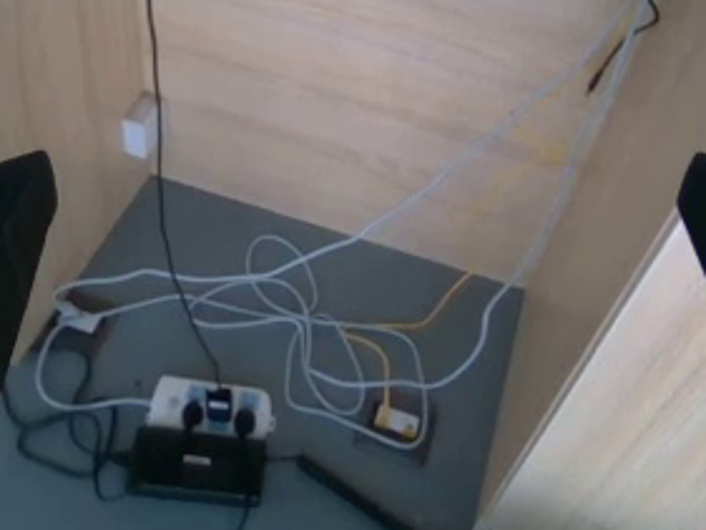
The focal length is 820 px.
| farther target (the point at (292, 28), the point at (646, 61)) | the point at (292, 28) |
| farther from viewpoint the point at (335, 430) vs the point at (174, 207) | the point at (174, 207) |
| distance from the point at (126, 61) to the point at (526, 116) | 0.6 meters |
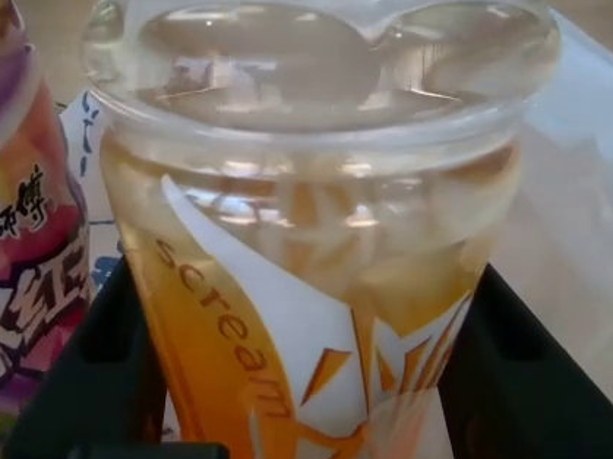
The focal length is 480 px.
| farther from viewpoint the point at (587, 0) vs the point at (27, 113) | the point at (587, 0) |
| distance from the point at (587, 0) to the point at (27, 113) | 0.4 meters |
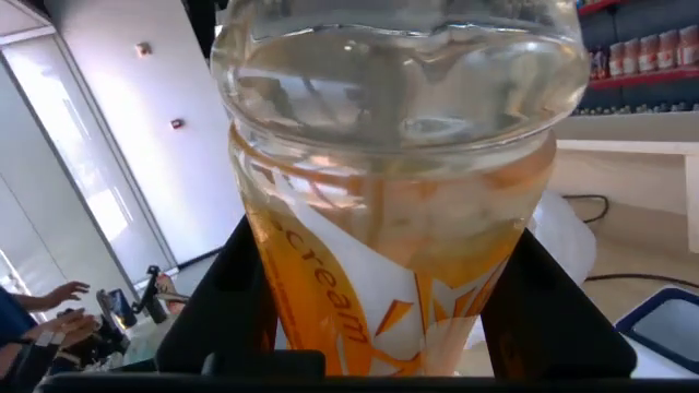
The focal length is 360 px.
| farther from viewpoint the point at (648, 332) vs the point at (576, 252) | the point at (576, 252) |
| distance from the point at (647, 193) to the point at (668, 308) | 0.4 meters |
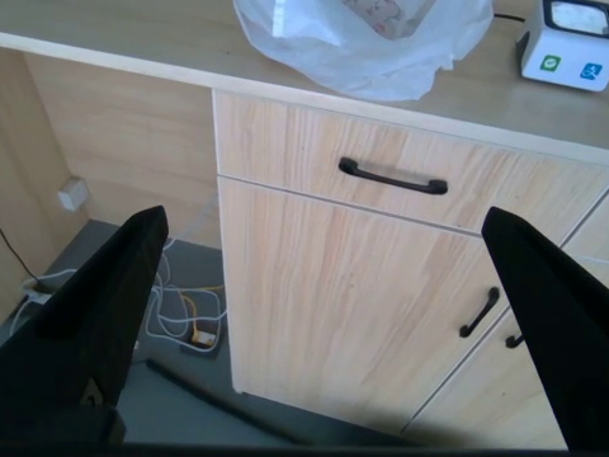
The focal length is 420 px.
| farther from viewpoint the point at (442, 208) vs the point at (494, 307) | the point at (494, 307) |
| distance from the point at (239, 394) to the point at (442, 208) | 0.9 meters |
